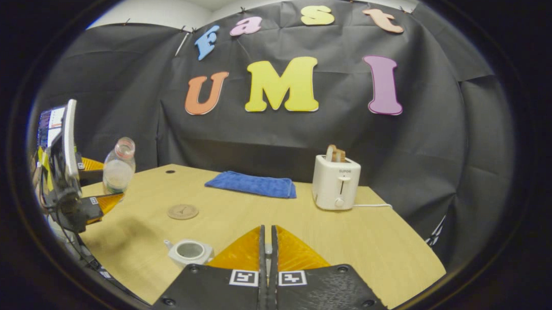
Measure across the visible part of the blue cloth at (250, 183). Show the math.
Real size ≈ 35.1 cm
Edge pixels: (212, 179), (295, 189)
Apparent size = √((295 − 212)² + (189 − 179)²) = 84 px
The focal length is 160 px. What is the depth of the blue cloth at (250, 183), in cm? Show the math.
Depth = focal length × real size ÷ apparent size = 160 × 35.1 ÷ 84 = 66.9 cm
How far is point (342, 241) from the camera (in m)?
0.295
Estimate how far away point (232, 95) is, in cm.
81.0
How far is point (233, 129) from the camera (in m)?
0.803
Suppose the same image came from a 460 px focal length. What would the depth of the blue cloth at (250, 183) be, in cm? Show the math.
Depth = focal length × real size ÷ apparent size = 460 × 35.1 ÷ 84 = 192.2 cm
